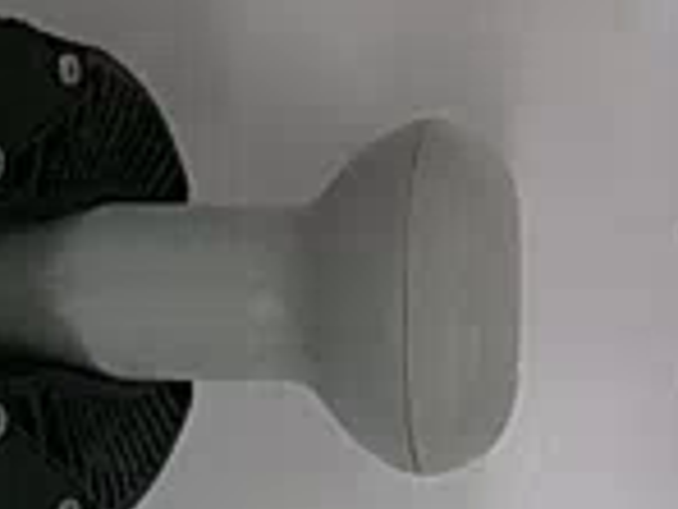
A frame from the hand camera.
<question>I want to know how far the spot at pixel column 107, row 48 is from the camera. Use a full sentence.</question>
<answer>The spot at pixel column 107, row 48 is at a depth of 23.3 centimetres.</answer>
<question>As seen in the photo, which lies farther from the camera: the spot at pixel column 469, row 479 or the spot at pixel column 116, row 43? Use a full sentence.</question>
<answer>In terms of distance to the camera, between the spot at pixel column 469, row 479 and the spot at pixel column 116, row 43 the larger belongs to the spot at pixel column 469, row 479.</answer>
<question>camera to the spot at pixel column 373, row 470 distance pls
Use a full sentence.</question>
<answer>The distance between the lens and the spot at pixel column 373, row 470 is 26.1 centimetres.</answer>
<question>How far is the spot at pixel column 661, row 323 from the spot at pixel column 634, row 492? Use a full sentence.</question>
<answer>The spot at pixel column 634, row 492 lies at a distance from the spot at pixel column 661, row 323 of about 5.3 centimetres.</answer>
